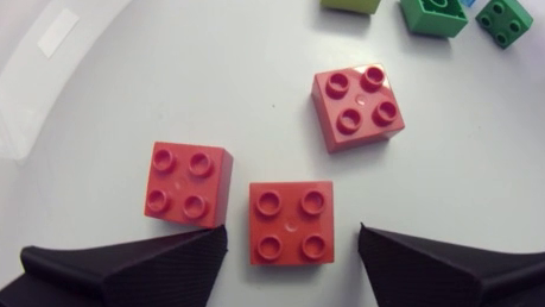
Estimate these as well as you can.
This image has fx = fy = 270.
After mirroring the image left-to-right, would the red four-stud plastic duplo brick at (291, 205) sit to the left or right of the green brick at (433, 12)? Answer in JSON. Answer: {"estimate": "right"}
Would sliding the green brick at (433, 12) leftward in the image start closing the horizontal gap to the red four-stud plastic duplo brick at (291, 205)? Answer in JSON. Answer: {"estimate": "yes"}
